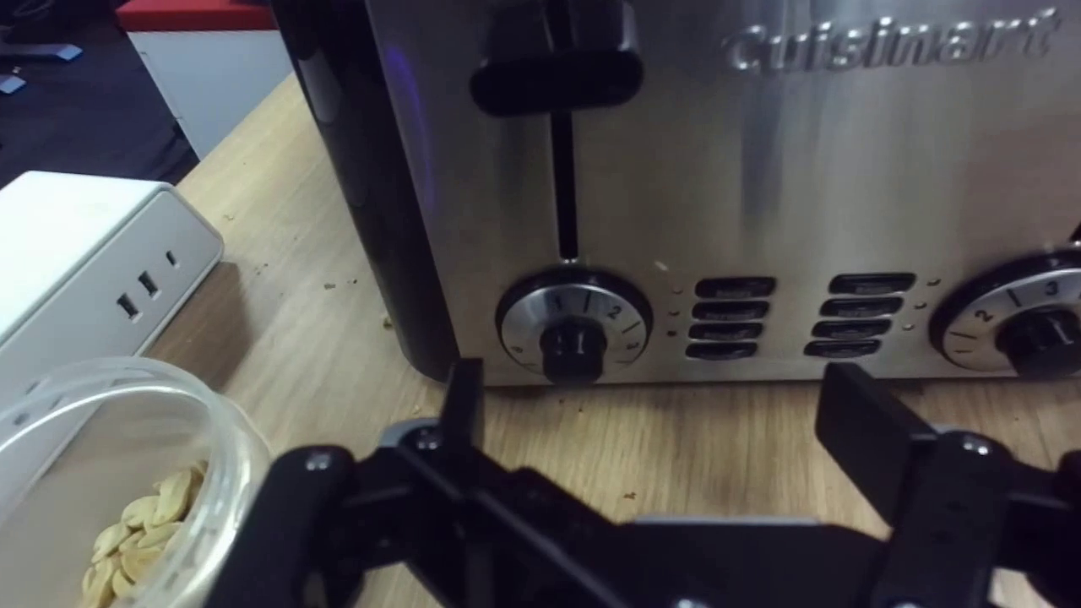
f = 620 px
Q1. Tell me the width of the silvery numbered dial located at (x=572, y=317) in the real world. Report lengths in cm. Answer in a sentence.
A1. For the silvery numbered dial located at (x=572, y=317), the width is 4.8 cm.

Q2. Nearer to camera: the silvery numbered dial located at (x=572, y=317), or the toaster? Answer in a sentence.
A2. Weighing the silvery numbered dial located at (x=572, y=317) against the toaster for camera distance, the nearer is the toaster.

